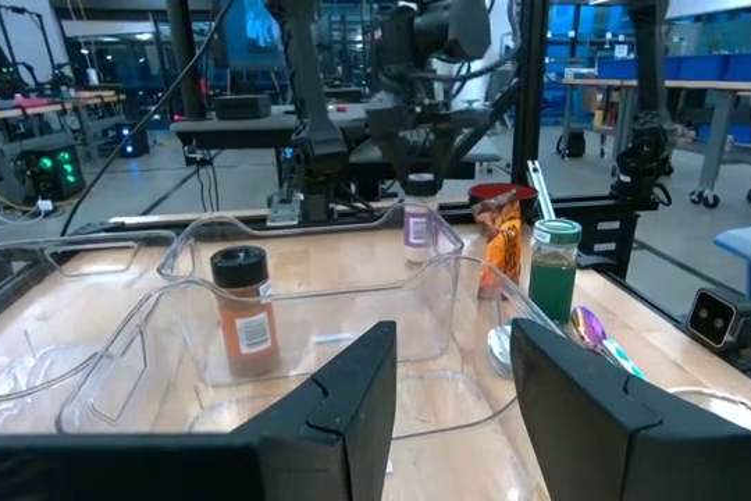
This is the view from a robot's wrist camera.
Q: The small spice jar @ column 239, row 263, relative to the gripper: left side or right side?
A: left
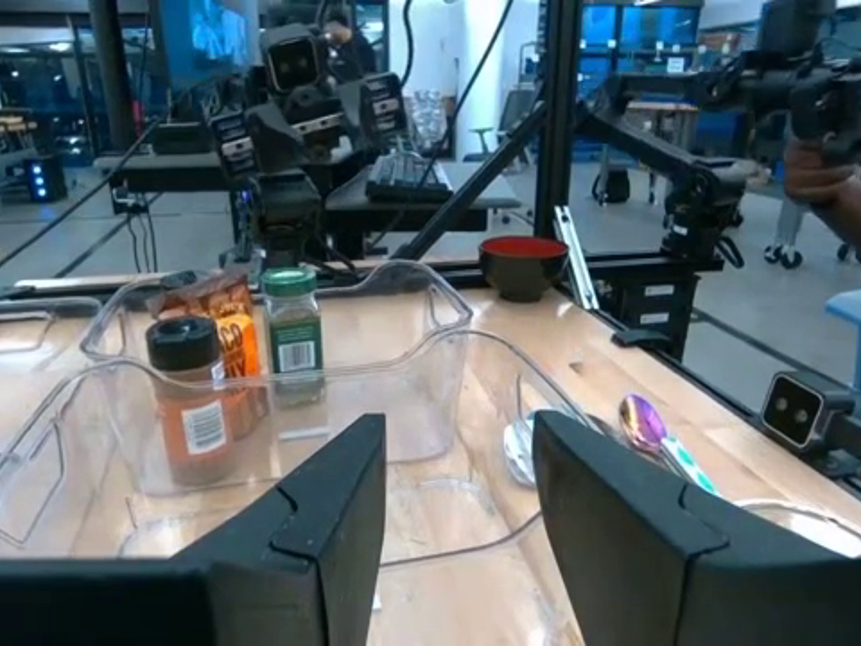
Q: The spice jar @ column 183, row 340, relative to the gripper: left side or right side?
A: left
